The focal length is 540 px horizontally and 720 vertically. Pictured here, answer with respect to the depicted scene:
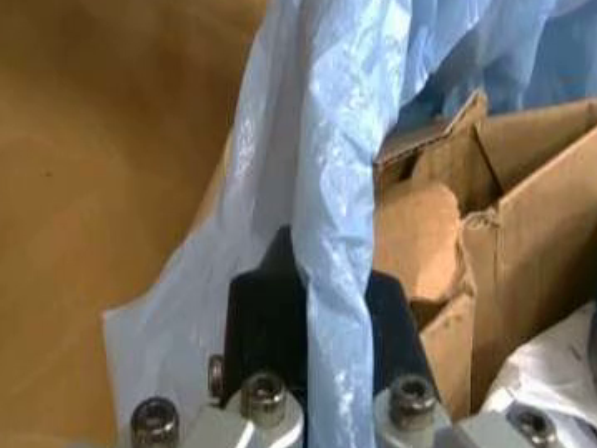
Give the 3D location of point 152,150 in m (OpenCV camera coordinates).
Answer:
(-0.299, -0.110, 1.079)

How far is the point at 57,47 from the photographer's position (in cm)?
104.1

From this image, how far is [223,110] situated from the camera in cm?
123.0

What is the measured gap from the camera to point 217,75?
127.9cm

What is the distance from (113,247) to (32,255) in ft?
0.45

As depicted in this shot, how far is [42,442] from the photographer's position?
740mm

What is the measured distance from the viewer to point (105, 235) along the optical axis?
3.082ft

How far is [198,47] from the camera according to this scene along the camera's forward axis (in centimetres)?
127.8

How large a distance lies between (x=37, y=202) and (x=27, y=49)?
0.26m

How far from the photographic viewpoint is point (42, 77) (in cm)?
99.4

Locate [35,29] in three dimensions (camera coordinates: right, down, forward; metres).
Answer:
(-0.516, -0.286, 1.029)

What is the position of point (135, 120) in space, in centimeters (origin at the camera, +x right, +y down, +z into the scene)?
(-33.4, -15.7, 108.5)

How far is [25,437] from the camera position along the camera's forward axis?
734mm

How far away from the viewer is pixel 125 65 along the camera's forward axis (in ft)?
3.69
